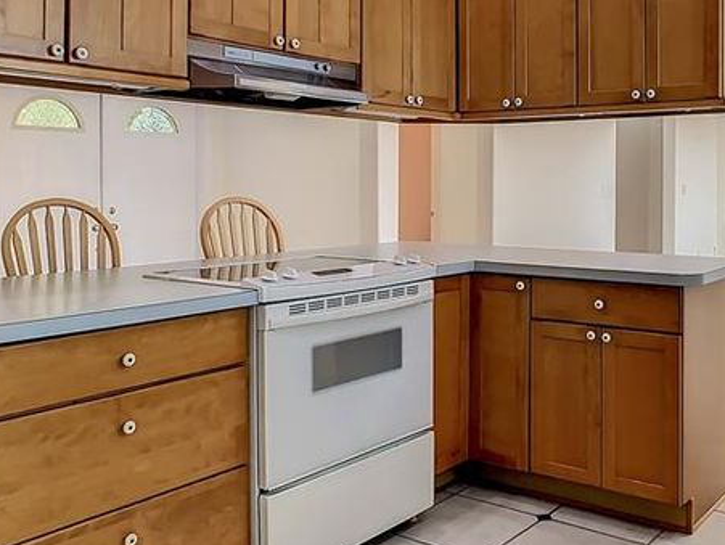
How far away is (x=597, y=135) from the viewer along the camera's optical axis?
6626 mm

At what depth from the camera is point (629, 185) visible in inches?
289

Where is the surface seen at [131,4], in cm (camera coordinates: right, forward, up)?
(-70, 260, 85)

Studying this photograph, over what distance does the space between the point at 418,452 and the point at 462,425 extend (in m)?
0.37

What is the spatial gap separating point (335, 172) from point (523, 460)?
363 centimetres

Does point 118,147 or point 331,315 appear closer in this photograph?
point 331,315

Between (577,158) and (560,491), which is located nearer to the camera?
(560,491)

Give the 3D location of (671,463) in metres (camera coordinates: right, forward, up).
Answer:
(1.06, 2.61, -0.66)

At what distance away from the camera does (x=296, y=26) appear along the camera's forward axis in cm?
302

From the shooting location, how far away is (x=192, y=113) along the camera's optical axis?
7.12 metres

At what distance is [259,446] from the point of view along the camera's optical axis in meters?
2.43

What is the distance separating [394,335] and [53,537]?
3.75ft

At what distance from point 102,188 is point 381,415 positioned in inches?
181

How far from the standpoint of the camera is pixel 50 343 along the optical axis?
201 centimetres

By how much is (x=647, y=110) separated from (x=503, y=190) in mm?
3608

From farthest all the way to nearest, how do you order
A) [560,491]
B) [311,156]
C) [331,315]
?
1. [311,156]
2. [560,491]
3. [331,315]

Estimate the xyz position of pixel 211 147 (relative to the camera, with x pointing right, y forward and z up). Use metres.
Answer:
(-1.25, 7.12, 1.10)

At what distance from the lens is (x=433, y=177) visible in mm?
7539

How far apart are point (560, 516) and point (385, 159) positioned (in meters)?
3.10

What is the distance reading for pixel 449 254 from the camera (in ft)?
11.2

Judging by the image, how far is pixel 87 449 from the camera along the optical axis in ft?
6.90

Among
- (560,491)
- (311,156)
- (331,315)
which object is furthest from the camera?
(311,156)

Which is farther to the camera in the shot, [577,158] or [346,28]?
[577,158]
